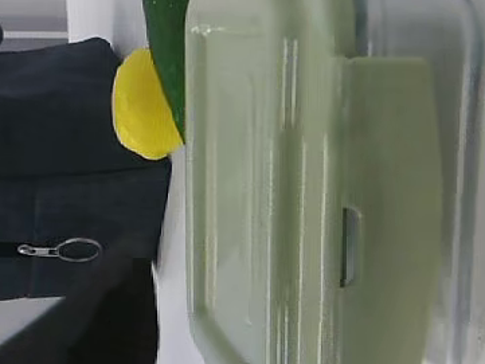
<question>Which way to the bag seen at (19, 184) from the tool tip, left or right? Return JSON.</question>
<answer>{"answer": "left"}</answer>
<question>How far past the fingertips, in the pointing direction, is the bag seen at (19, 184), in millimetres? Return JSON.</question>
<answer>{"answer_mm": 291}</answer>
